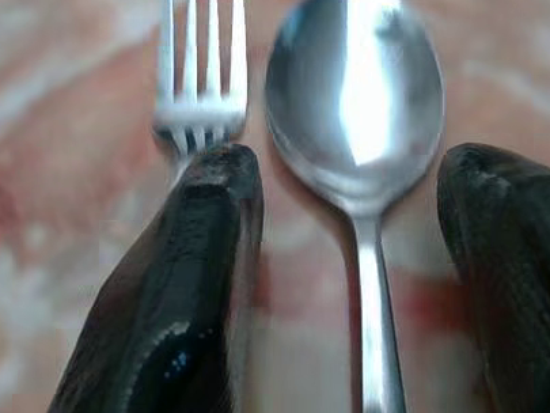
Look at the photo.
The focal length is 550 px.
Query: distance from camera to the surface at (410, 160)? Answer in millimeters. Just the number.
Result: 117
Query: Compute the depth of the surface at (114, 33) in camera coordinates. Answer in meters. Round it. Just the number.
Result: 0.16
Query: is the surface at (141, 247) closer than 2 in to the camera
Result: No.
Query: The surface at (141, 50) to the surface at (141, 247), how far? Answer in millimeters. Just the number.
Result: 97
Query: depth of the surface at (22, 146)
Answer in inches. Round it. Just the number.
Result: 5
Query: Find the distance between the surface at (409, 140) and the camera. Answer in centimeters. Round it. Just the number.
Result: 12
